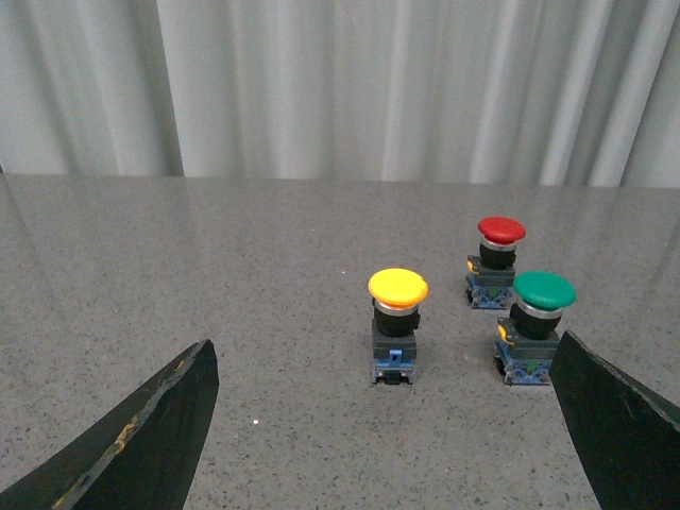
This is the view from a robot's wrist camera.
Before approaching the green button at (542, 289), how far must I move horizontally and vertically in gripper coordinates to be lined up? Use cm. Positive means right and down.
+11.8, +8.2
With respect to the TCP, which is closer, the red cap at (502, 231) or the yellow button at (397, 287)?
yellow button
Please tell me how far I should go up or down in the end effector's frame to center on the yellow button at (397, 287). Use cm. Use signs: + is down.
+8.2
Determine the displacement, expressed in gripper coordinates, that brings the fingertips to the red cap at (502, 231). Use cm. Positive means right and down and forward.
+12.2, +8.4, +23.0
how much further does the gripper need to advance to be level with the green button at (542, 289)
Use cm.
14.3
